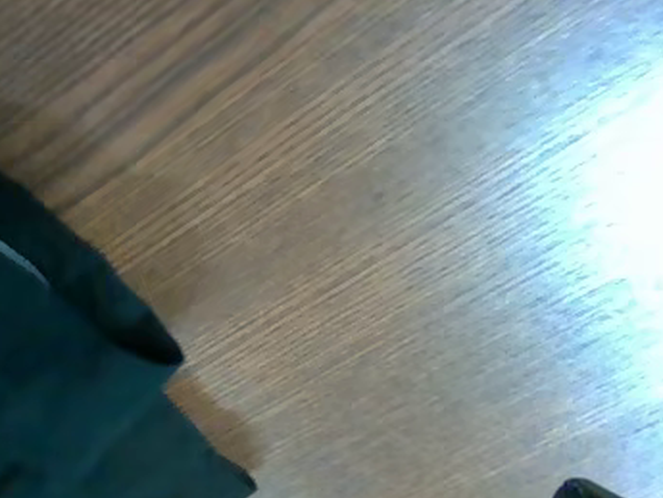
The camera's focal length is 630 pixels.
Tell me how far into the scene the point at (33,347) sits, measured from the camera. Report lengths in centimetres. approx. 20.8 cm
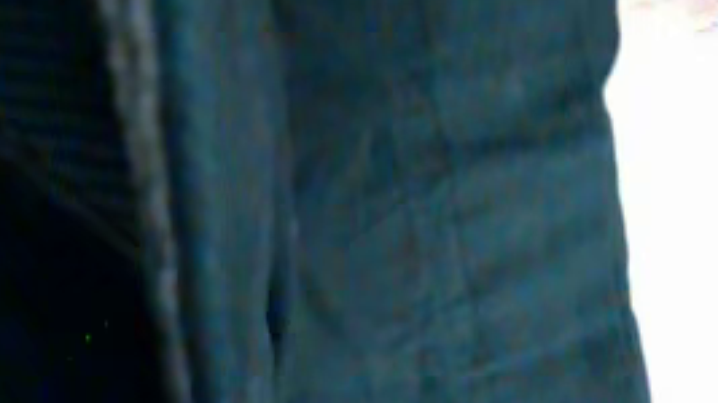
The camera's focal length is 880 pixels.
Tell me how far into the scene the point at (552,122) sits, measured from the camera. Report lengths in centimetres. approx. 23.7 cm
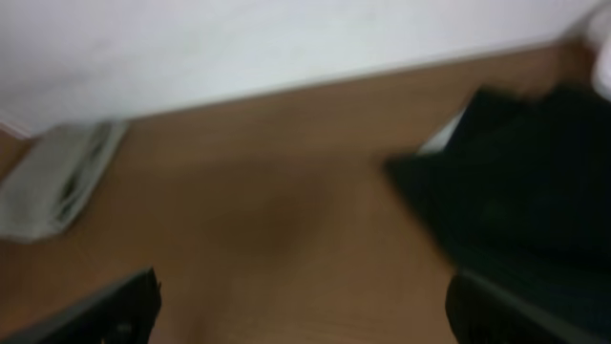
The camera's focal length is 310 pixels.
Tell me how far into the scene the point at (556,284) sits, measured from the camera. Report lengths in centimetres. approx. 29.0 cm
